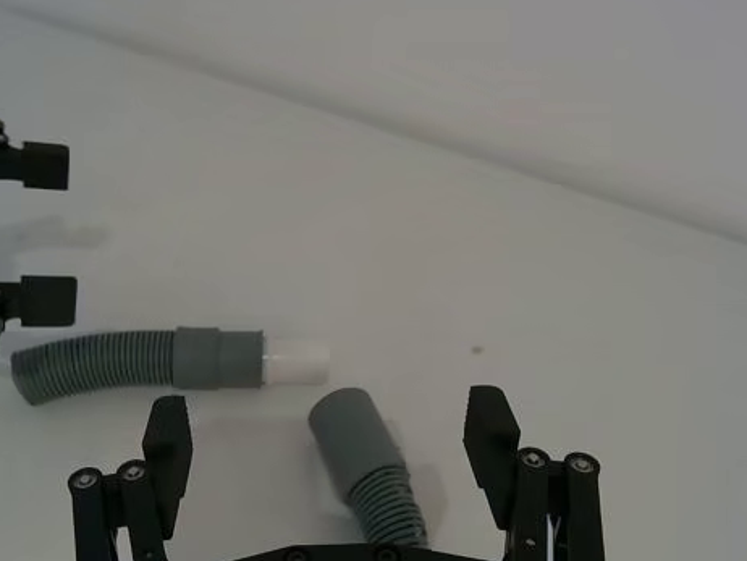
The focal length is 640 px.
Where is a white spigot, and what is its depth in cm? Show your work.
Location: (290, 361)
Edge pixels: (264, 361), (329, 361)
Apparent size = 329 − 264 = 65 px
Actual size ≈ 2.8 cm
Distance = focal length × actual size / apparent size = 640 × 2.8 / 65 = 27.6 cm
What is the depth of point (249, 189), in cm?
37.1
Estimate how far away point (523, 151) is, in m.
0.393
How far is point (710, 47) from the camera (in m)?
0.317
